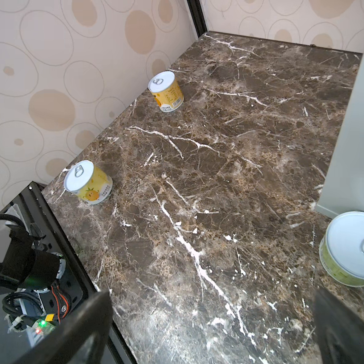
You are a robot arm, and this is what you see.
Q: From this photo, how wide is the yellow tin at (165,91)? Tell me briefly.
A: Looks like 7.0 cm.
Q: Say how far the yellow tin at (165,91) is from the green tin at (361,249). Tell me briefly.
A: About 49.6 cm, straight-line.
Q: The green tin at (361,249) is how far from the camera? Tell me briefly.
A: Roughly 24.1 cm from the viewpoint.
